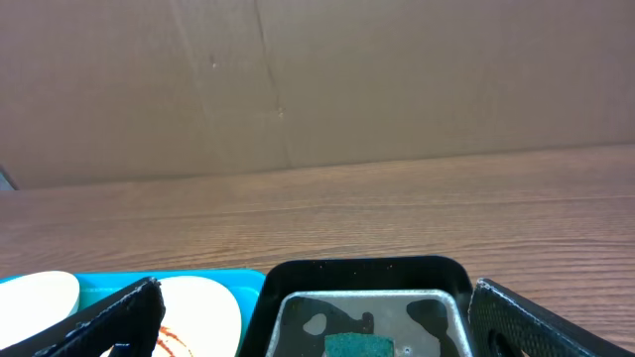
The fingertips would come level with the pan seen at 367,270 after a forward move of 18 cm.
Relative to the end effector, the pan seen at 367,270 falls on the right.
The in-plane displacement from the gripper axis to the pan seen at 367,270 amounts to 5 cm right and 15 cm down.
